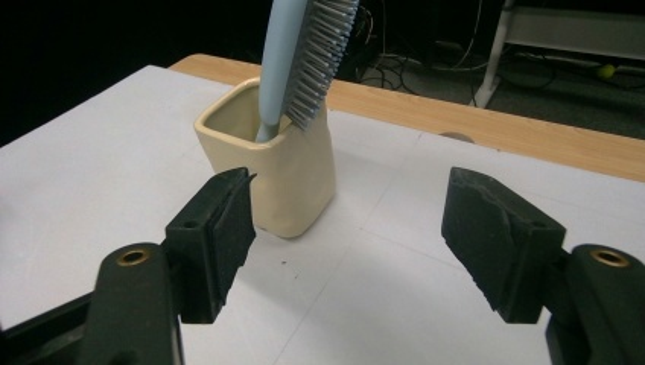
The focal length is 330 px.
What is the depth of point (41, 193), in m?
0.378
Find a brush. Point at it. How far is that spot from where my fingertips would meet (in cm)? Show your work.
Where the fingertips would meet: at (347, 207), depth ≈ 11.2 cm
Brush: at (309, 23), depth ≈ 18.3 cm
Forward = object depth - fingertip depth = 18.3 - 11.2 = 7.1 cm
Right of the fingertips ≈ -1.5 cm
Down from the fingertips ≈ -9.7 cm
Total distance = √(forward² + right² + down²) = √(7.1² + (-1.5)² + (-9.7)²) = 12.1 cm
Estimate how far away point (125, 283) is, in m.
0.061
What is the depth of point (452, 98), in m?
1.559
